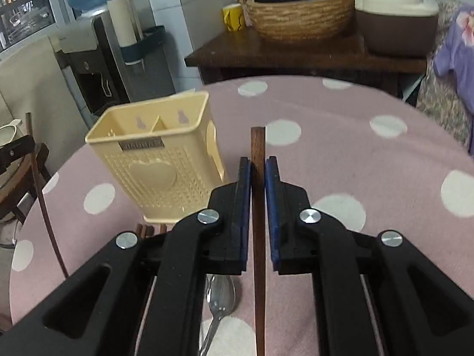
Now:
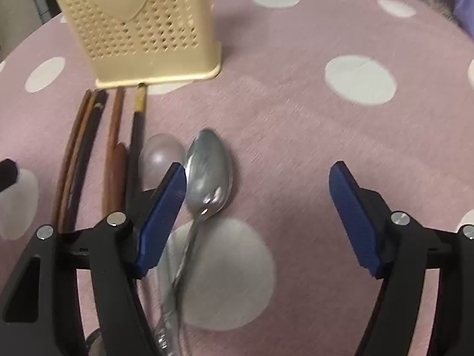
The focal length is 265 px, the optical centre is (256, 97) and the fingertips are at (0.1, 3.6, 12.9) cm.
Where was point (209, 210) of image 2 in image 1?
[222, 313]
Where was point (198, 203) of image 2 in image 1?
[215, 309]
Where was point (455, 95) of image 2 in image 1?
[422, 216]
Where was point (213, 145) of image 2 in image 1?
[223, 280]
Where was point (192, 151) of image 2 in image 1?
[211, 286]
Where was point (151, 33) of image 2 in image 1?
[181, 197]
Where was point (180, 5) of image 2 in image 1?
[198, 184]
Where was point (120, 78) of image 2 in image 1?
[161, 217]
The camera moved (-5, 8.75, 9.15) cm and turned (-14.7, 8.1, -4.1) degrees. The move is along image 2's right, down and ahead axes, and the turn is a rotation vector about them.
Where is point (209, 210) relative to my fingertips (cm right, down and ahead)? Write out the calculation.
Same point in image 1: (222, 313)
Lens distortion: too large to triangulate
Depth ≈ 14.0 cm
Right of the camera ≈ -2.7 cm
Down from the camera ≈ 6.4 cm
From the fingertips = (right, down, depth) − fingertips = (-2.7, 6.4, 14.0) − (0.1, 3.6, 12.9) = (-2.8, 2.8, 1.1) cm
Between the fingers? no
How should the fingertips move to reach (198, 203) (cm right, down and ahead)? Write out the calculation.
Same point in image 1: (215, 309)
Lens distortion: too large to triangulate
Depth ≈ 14.0 cm
Right of the camera ≈ -3.3 cm
Down from the camera ≈ 6.0 cm
From the fingertips = (right, down, depth) − fingertips = (-3.3, 6.0, 14.0) − (0.1, 3.6, 12.9) = (-3.4, 2.4, 1.1) cm
Between the fingers? no
